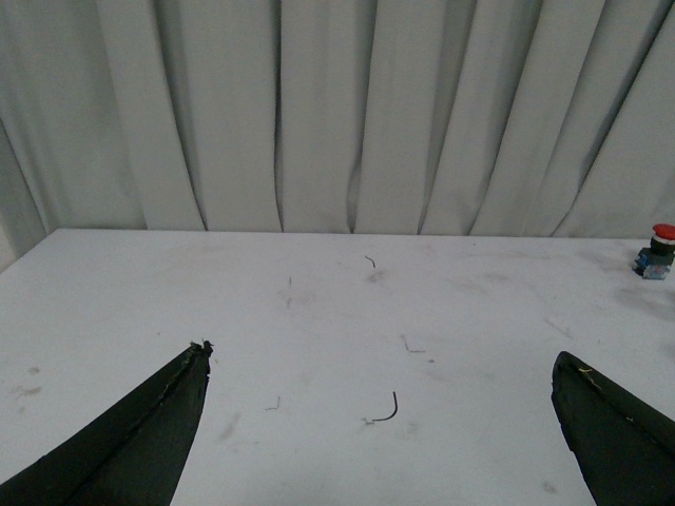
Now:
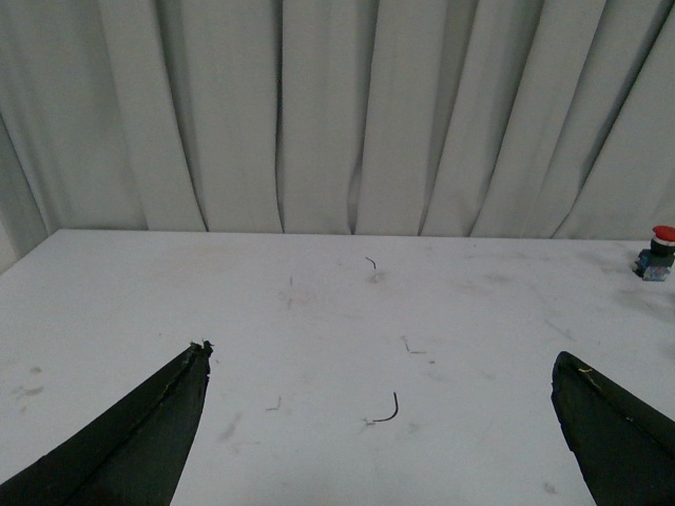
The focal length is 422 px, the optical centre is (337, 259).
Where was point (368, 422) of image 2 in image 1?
[368, 421]
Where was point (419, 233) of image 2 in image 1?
[418, 232]
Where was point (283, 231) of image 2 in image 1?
[282, 230]
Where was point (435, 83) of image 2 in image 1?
[434, 82]
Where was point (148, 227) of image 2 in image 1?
[147, 226]
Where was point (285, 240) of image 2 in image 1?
[284, 239]
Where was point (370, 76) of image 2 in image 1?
[369, 74]
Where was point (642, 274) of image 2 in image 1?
[642, 273]
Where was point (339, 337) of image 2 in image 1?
[338, 337]
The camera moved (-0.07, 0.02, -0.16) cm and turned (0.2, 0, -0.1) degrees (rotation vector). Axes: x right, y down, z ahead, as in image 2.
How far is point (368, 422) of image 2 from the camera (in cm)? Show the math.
Same point in image 1: (368, 421)
Lens distortion: small
With the camera's turn undone = (368, 421) rotated by (-0.2, 0, 0.1) degrees = (368, 423)
Shift in y = 423 - 422 = 1 px, too small to triangulate
Estimated depth ~ 38.9 cm
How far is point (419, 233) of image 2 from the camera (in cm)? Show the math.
Same point in image 1: (418, 232)
Lens distortion: small
With the camera's turn undone = (418, 232) rotated by (-0.2, 0, 0.1) degrees = (418, 234)
Shift in x = 418 - 419 = -1 px, too small to triangulate
Estimated depth ~ 70.8 cm
